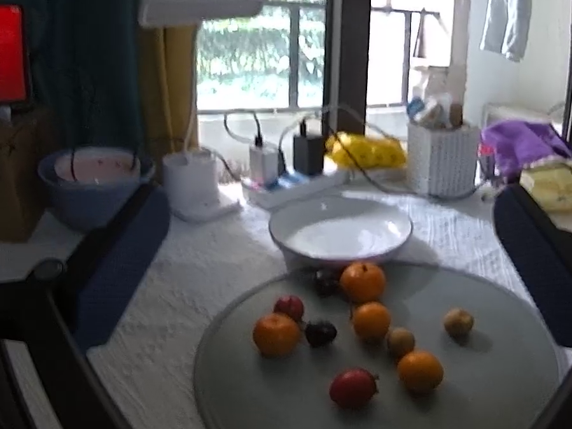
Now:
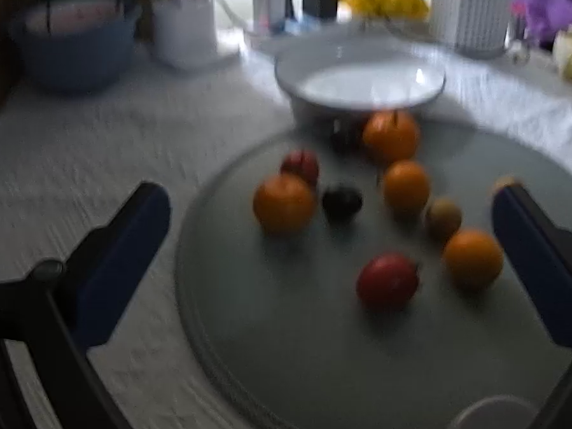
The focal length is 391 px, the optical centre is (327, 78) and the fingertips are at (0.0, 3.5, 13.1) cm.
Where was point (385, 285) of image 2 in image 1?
[351, 389]
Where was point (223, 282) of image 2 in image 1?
[231, 388]
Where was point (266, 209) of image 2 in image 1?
[263, 338]
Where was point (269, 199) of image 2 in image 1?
[265, 330]
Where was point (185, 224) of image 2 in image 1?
[200, 347]
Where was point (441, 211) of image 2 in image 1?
[397, 338]
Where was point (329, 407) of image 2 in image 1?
out of view
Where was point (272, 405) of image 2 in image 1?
out of view
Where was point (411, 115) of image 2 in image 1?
[377, 264]
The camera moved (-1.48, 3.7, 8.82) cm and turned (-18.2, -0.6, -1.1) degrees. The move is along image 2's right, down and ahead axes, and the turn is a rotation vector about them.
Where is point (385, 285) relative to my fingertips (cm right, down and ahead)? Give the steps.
Same point in image 1: (351, 389)
Lens distortion: too large to triangulate
Estimated depth ≈ 17.6 cm
Right of the camera ≈ 2.9 cm
Down from the camera ≈ 10.5 cm
From the fingertips = (right, down, depth) − fingertips = (2.9, 10.5, 17.6) − (0.0, 3.5, 13.1) = (2.9, 7.0, 4.5) cm
Between the fingers? no
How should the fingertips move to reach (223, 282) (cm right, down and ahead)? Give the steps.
Same point in image 1: (231, 388)
Lens distortion: too large to triangulate
Estimated depth ≈ 19.6 cm
Right of the camera ≈ -5.9 cm
Down from the camera ≈ 11.7 cm
From the fingertips = (right, down, depth) − fingertips = (-5.9, 11.7, 19.6) − (0.0, 3.5, 13.1) = (-5.9, 8.2, 6.5) cm
Between the fingers? no
